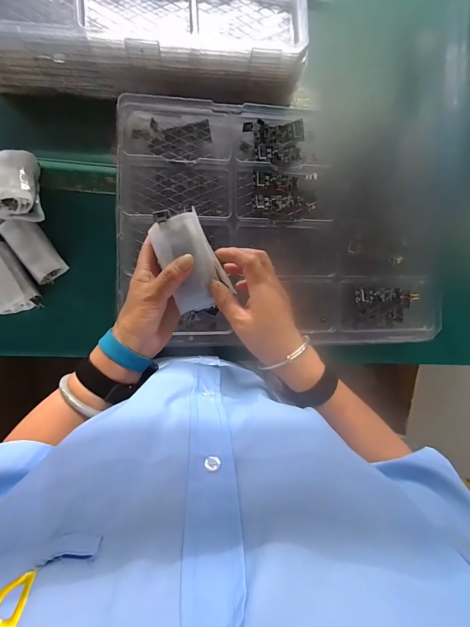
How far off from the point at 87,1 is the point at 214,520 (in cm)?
70.7

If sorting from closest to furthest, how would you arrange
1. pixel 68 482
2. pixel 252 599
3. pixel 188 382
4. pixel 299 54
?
pixel 252 599
pixel 68 482
pixel 188 382
pixel 299 54

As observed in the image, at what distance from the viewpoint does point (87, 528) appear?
0.17 meters

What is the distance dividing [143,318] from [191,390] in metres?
0.09

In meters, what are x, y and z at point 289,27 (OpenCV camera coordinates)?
(0.095, -0.497, 0.512)

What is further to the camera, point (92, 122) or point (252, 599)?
point (92, 122)

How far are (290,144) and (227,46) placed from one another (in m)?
0.19

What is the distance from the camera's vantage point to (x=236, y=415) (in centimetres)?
25.7

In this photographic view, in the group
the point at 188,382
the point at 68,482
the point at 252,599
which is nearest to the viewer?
the point at 252,599

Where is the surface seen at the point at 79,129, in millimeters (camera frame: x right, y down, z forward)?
(-353, -418, 670)

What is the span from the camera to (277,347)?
302mm

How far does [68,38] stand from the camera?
1.486 ft

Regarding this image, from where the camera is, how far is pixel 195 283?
31.6cm

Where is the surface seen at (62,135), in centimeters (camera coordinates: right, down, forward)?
(-38.5, -39.8, 65.9)

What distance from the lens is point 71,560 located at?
153mm

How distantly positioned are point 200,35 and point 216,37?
0.03 meters

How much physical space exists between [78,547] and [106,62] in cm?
65.7

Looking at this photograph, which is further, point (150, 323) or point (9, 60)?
point (9, 60)

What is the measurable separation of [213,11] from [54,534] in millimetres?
716

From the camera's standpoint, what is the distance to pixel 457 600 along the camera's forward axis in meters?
0.16

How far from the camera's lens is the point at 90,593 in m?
0.14

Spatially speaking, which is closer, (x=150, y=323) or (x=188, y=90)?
(x=150, y=323)

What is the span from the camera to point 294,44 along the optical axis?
1.666ft
